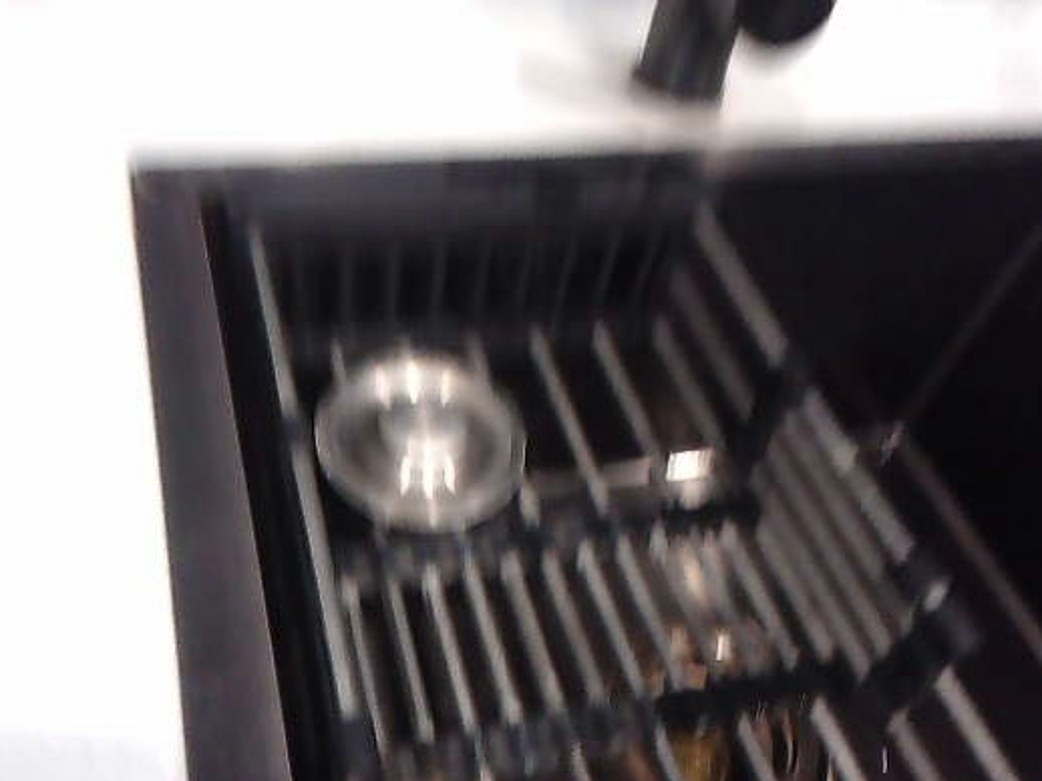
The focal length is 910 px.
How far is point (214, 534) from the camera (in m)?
0.262
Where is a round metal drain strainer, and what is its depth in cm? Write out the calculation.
Location: (421, 437)
Edge pixels: (346, 376), (495, 514)
Apparent size = √((495 - 346)² + (514 - 376)²) = 203 px
Actual size ≈ 8.8 cm
Distance from the camera = focal length × actual size / apparent size = 910 × 8.8 / 203 = 39.4 cm
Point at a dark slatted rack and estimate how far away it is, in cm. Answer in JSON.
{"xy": [622, 604], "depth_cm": 35.9}
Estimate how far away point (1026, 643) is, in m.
0.533
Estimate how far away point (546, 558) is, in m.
0.360
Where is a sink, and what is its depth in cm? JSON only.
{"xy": [1002, 300], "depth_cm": 53.0}
